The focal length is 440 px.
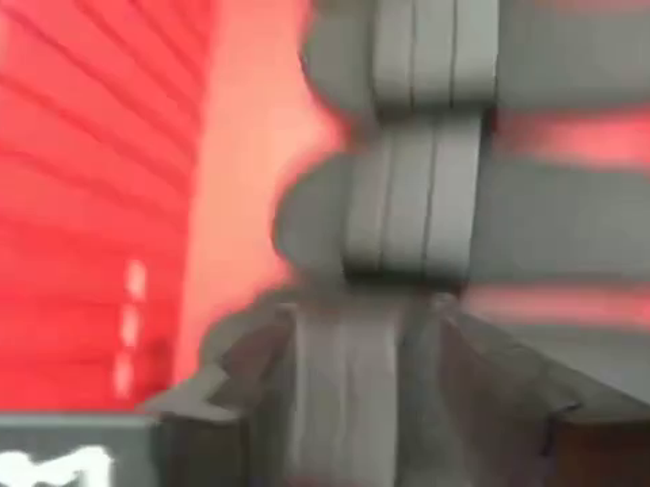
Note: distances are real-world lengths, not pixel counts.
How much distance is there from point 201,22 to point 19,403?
31.3cm

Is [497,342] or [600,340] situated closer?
[497,342]

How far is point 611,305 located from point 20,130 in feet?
1.129

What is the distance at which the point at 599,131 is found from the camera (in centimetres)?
30.4

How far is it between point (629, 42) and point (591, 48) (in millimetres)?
22

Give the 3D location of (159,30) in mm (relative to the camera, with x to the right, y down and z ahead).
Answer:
(-119, -153, 313)

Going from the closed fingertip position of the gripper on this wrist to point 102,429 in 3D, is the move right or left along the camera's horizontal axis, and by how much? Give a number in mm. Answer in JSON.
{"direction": "left", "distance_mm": 27}

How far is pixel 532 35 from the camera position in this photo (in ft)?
0.986

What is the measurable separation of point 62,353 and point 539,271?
0.283 m

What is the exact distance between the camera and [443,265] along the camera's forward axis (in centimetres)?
25.1

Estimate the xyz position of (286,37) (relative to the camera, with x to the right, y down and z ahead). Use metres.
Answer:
(-0.032, -0.173, 0.368)

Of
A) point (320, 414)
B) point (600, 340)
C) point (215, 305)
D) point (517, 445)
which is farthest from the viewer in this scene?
point (215, 305)

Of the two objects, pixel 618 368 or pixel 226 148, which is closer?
pixel 618 368

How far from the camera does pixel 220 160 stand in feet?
1.183

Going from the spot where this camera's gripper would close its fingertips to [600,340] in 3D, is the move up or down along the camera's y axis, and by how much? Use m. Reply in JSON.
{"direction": "down", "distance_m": 0.037}

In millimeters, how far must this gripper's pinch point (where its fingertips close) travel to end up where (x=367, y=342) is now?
94

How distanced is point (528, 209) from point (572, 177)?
34 mm

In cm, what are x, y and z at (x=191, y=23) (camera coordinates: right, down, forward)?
(-10.8, -17.8, 35.5)

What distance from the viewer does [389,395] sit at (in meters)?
0.190

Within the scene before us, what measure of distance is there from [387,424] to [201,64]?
12.65 inches

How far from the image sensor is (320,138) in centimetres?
34.9

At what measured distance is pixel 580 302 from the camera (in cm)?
27.3

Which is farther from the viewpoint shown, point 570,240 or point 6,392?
point 570,240

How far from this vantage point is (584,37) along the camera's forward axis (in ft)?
0.964

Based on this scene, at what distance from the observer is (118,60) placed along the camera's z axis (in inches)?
10.75

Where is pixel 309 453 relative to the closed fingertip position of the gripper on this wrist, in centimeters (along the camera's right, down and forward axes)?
(-1.7, 7.6, 8.9)

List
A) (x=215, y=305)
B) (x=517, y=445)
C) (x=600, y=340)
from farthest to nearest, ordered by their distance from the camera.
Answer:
(x=215, y=305)
(x=600, y=340)
(x=517, y=445)
